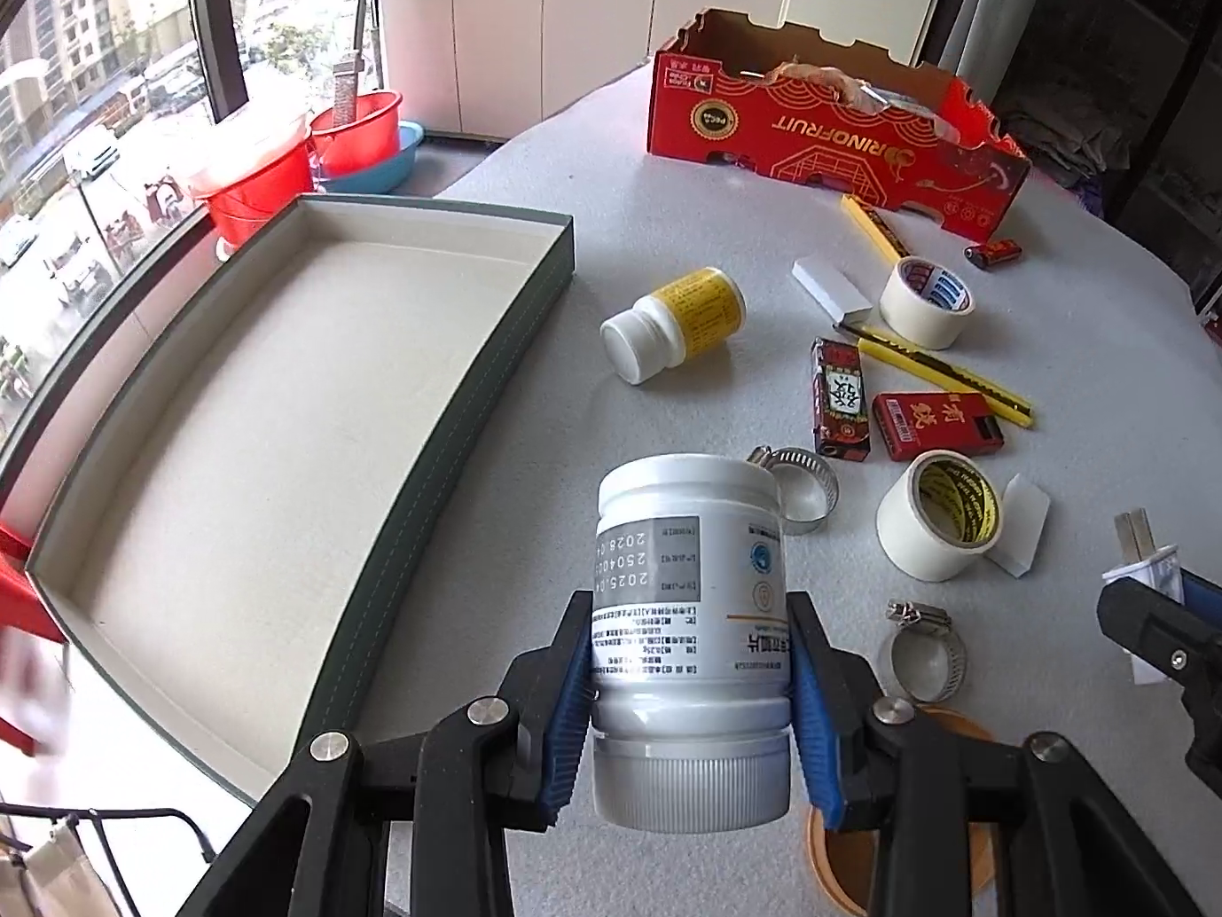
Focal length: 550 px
the large white bottle breadth (cm) ... 3.6
the large white bottle at pixel (690, 630)–the long green-walled tray at pixel (318, 413) distance (cm) ... 21.7
depth to the grey desk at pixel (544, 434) (cm) ... 22.6
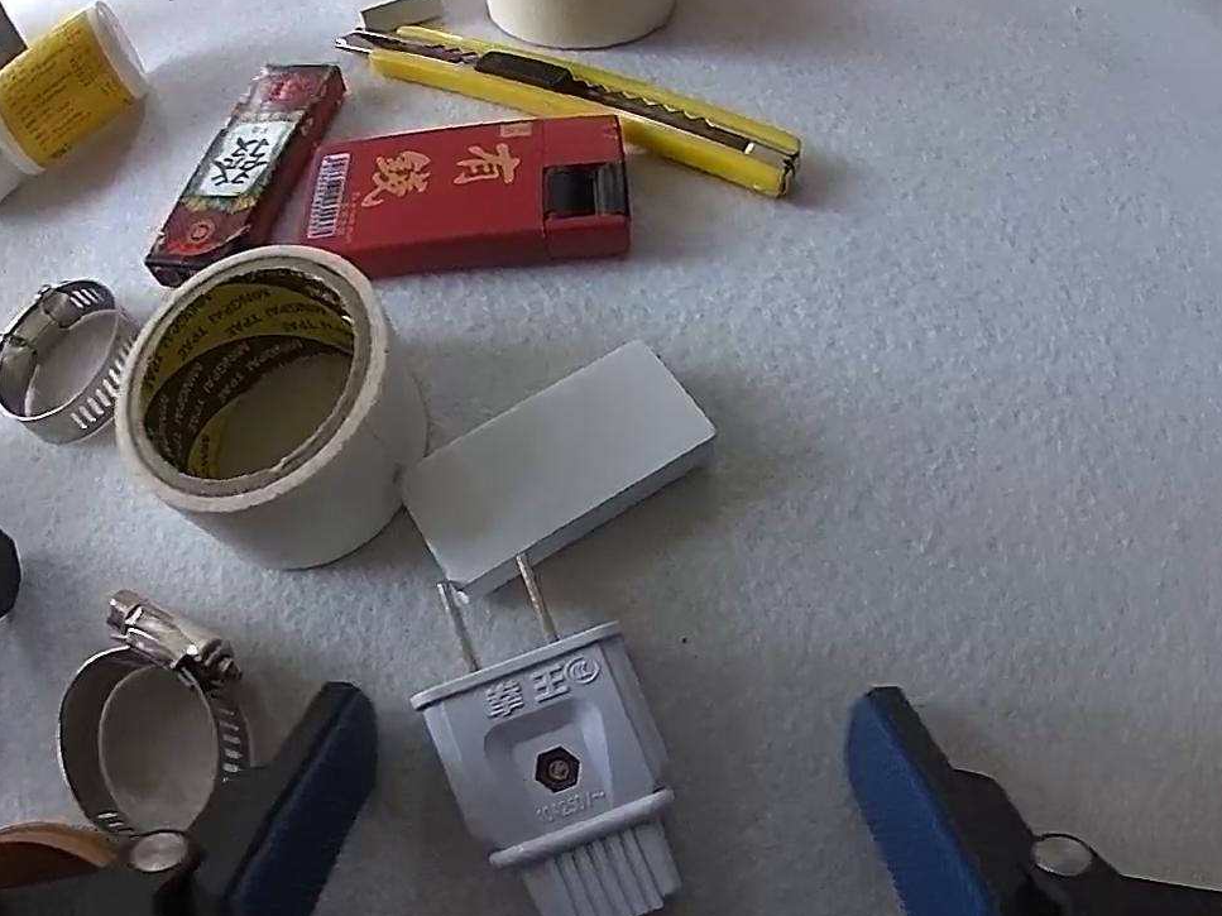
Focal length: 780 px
the white block breadth (cm) ... 2.5
the white block at pixel (561, 476)–the white two-pin plug at pixel (555, 767) distance (cm) ... 4.7
depth to the white block (cm) ... 12.7
